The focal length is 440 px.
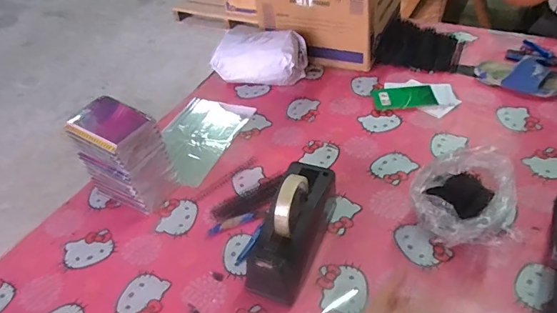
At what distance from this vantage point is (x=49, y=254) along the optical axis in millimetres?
746

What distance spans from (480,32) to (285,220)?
869mm

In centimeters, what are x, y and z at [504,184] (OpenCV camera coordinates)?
(32.2, 4.0, 62.1)

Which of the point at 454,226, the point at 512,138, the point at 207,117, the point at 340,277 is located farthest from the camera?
the point at 207,117

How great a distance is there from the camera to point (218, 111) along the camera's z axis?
1.025m

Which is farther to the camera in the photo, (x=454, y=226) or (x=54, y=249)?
(x=54, y=249)

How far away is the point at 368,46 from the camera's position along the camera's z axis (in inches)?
40.68

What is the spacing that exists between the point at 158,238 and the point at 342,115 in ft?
1.537

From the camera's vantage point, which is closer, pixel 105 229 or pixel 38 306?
pixel 38 306

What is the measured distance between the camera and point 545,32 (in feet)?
3.885

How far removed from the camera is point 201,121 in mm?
999

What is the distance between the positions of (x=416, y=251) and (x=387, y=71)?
20.98 inches

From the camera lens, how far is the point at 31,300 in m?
0.680

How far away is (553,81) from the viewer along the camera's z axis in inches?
36.77

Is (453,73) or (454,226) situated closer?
(454,226)

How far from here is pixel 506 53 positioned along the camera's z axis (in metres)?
1.080

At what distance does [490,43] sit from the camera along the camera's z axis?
111.8cm

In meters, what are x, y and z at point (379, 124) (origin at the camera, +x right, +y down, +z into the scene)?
(0.214, -0.067, 0.922)

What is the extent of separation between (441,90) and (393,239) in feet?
1.425

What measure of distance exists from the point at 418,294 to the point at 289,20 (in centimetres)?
73.0

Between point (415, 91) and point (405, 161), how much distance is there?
239 millimetres

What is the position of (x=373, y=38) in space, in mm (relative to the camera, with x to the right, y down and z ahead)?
(230, -284, 1052)

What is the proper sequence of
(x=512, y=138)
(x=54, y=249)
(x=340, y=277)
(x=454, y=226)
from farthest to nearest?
(x=512, y=138), (x=54, y=249), (x=340, y=277), (x=454, y=226)
